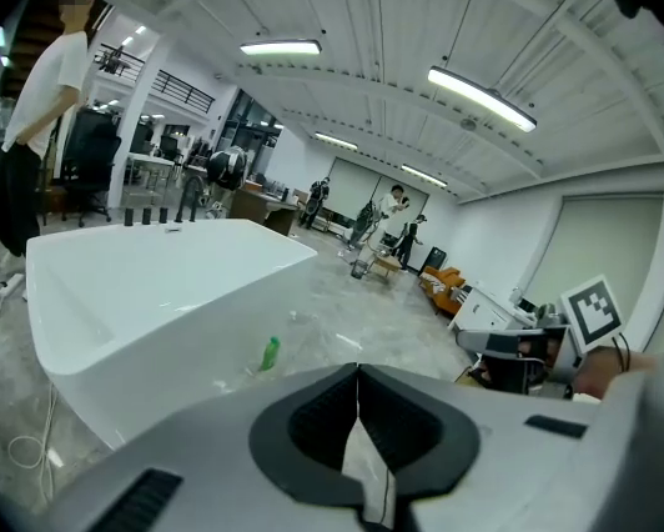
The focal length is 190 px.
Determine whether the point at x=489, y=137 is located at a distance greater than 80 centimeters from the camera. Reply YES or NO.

YES

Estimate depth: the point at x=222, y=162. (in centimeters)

171.9 centimeters

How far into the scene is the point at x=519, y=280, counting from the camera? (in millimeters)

1923 millimeters

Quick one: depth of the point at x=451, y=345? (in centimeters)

203.1 centimeters

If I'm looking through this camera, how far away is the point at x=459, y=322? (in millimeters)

2270 millimeters

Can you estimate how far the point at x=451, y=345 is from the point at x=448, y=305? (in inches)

37.3 inches

